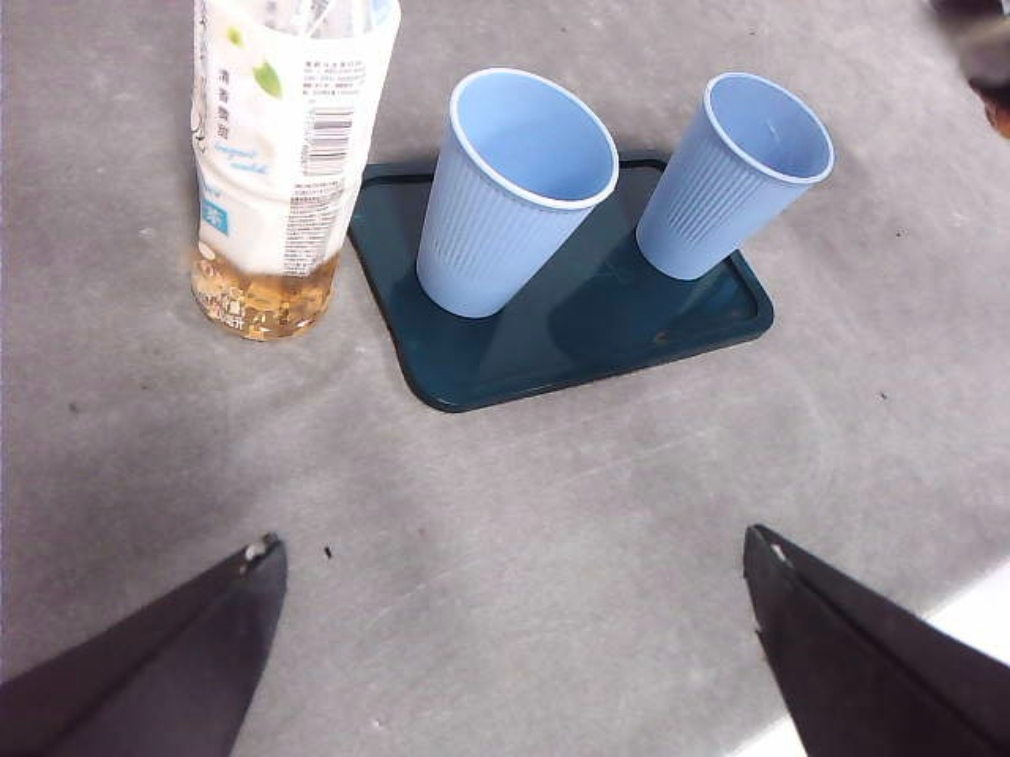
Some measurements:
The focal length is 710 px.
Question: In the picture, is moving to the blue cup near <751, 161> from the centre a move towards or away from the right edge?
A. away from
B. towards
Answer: B

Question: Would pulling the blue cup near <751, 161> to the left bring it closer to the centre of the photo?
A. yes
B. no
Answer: A

